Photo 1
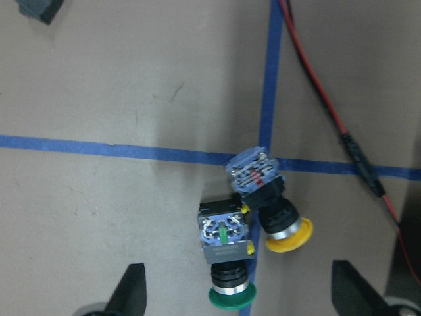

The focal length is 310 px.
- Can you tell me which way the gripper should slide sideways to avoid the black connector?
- Left.
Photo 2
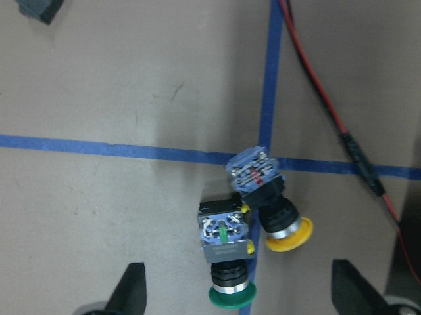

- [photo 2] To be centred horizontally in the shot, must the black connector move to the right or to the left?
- Left.
